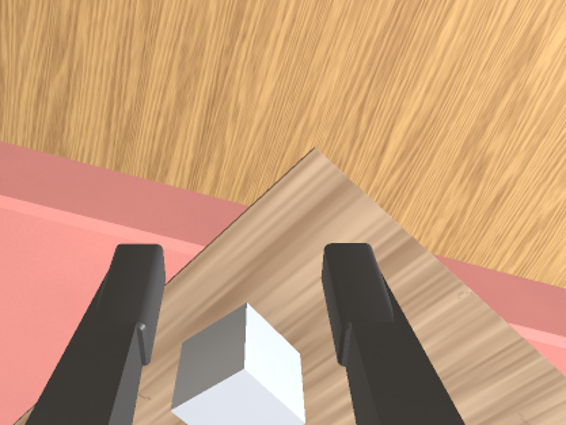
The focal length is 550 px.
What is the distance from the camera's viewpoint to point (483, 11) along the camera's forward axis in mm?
709

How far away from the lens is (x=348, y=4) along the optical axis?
27.42 inches

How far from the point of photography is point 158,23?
0.697m

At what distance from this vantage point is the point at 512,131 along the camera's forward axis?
0.792m

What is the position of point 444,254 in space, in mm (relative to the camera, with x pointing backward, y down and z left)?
(-894, 67, -253)

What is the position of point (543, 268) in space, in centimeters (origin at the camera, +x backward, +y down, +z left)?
(-91.3, 8.9, -41.2)

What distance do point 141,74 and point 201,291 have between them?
65.2cm

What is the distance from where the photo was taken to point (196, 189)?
0.820 metres

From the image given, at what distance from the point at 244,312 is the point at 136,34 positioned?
0.651 meters

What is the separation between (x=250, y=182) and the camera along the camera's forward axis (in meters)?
0.817

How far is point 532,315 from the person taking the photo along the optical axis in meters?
0.152

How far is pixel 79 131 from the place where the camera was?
0.766 m
